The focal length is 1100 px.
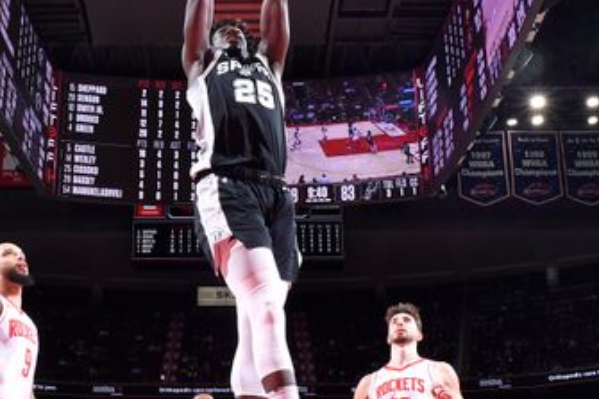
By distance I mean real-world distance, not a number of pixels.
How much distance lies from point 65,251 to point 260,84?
27970 mm

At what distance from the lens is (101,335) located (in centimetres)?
3449

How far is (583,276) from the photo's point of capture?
116 ft

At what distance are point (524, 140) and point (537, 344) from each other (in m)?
8.82

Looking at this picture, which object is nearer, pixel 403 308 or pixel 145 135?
pixel 403 308

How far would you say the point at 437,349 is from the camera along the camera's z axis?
33.7m

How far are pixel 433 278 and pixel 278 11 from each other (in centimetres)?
2987

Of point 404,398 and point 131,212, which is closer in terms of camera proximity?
point 404,398

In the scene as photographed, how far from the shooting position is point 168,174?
721 inches

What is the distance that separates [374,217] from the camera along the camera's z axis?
31.2 m

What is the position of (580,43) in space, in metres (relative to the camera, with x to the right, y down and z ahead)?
(7.63, -4.23, 30.84)

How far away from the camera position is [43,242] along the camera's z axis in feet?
104

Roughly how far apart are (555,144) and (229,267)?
22530 millimetres

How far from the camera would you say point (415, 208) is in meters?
31.2

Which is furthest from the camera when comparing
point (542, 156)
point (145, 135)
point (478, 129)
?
point (542, 156)

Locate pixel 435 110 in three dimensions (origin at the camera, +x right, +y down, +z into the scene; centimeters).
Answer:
(213, -140, 1765)

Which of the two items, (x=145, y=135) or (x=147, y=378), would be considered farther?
(x=147, y=378)

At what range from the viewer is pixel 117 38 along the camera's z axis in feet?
62.5

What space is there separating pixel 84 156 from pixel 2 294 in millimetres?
12455

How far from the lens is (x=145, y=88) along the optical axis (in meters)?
18.6

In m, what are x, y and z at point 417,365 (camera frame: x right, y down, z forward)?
(0.72, 1.03, 6.80)

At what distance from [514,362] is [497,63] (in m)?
20.0

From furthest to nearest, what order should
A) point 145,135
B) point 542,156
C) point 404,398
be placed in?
point 542,156
point 145,135
point 404,398
